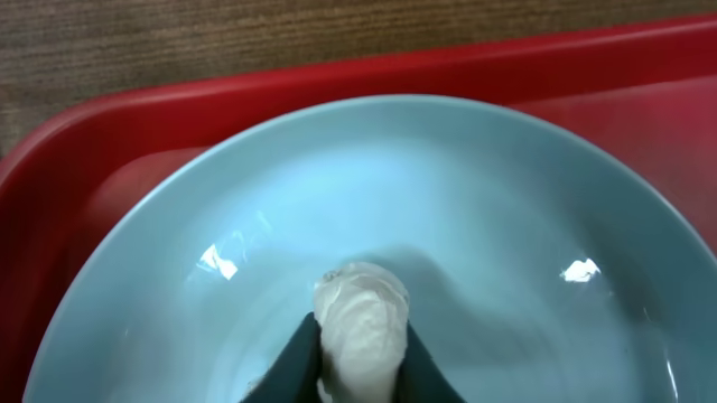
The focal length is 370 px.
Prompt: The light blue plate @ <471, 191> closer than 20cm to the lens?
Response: yes

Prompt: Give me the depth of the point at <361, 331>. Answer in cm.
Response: about 8.0cm

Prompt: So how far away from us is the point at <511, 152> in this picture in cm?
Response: about 9.3cm

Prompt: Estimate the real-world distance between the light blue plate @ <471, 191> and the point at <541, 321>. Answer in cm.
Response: about 4.5cm

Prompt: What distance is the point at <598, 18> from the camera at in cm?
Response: about 10.3cm

